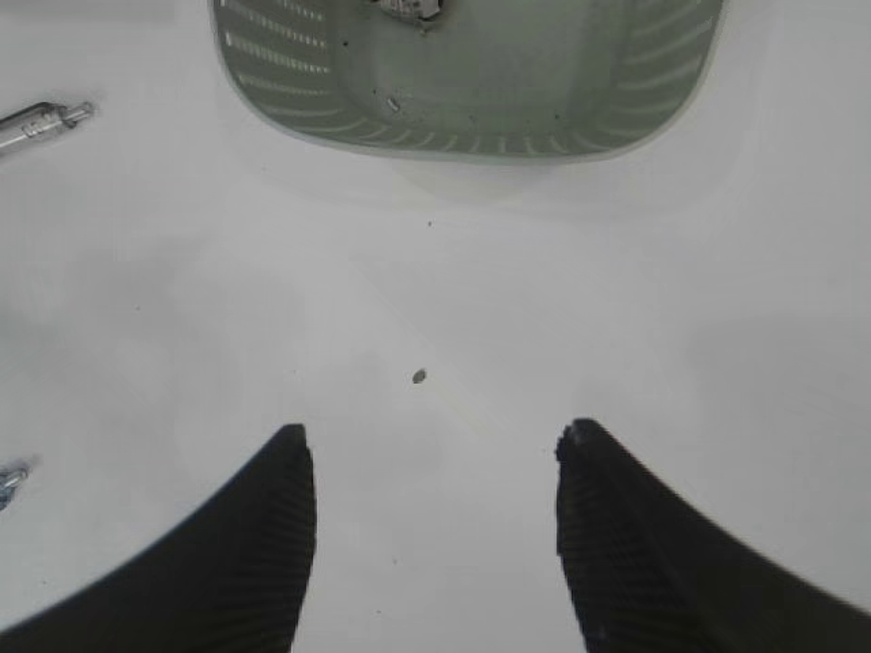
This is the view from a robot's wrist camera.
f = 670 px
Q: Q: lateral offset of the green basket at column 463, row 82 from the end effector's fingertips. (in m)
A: right by 0.018m
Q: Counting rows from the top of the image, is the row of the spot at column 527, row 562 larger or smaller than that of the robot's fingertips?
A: larger
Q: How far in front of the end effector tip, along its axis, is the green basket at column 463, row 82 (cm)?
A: 20.0cm
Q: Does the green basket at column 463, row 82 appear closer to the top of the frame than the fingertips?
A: yes
